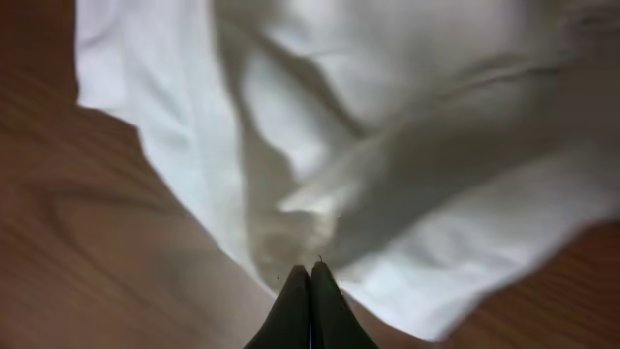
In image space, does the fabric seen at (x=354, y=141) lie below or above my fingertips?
above
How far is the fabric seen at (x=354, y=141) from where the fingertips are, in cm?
7.4
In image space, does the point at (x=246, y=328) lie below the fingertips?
yes
